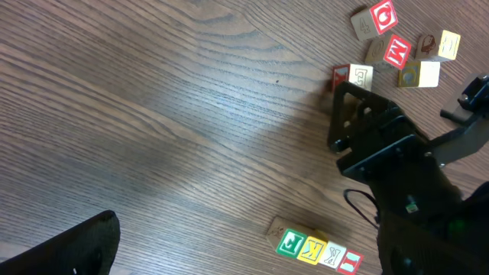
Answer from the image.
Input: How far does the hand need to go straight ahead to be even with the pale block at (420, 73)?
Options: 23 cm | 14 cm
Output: 23 cm
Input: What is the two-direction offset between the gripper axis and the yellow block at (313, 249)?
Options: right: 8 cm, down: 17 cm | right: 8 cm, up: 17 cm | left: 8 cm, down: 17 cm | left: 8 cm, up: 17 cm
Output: right: 8 cm, down: 17 cm
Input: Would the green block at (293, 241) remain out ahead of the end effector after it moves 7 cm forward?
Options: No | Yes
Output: Yes
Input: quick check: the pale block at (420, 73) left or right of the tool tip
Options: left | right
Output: right
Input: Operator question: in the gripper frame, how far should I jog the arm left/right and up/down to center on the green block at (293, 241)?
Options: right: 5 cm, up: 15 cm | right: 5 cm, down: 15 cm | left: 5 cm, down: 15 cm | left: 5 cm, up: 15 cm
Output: right: 5 cm, down: 15 cm
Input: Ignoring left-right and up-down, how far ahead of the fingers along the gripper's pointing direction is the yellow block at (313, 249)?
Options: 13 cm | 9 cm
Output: 13 cm
